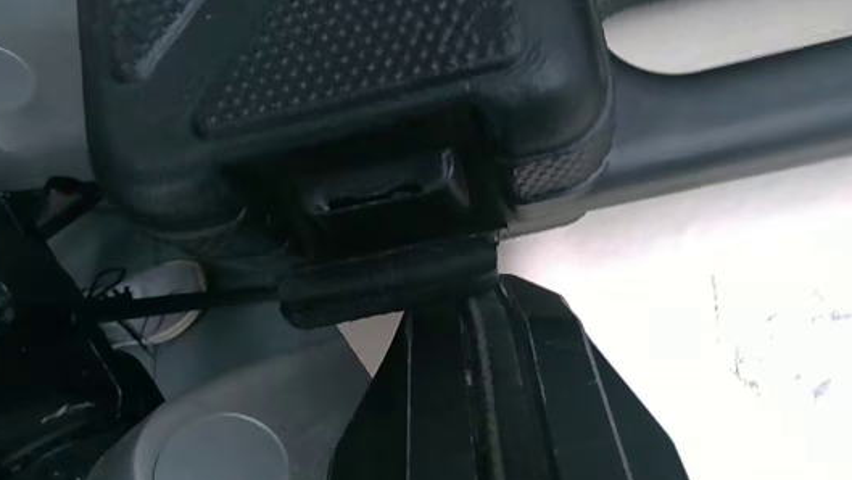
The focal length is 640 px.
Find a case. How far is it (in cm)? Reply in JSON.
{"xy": [364, 4], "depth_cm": 6.0}
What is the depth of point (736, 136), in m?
0.083
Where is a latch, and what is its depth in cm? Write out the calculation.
Pixel: (385, 186)
Edge pixels: (304, 221), (468, 186)
Size in pixels = √((468 - 304)² + (221 - 186)²) = 168 px
True size ≈ 1.7 cm
Distance = focal length × true size / size in pixels = 640 × 1.7 / 168 = 6.5 cm
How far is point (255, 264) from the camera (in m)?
0.074
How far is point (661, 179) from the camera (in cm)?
8.2
